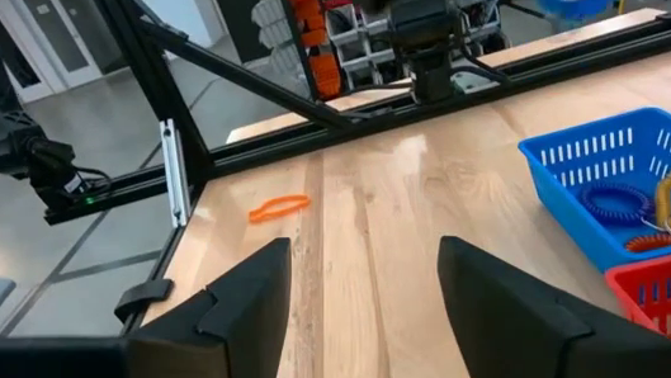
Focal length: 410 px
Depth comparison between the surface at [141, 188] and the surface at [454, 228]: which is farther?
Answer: The surface at [141, 188].
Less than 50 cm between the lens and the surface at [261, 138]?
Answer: No.
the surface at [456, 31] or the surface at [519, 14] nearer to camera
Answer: The surface at [456, 31].
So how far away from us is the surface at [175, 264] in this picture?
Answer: Around 45.9 cm.
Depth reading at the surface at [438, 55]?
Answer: Around 54.1 cm.
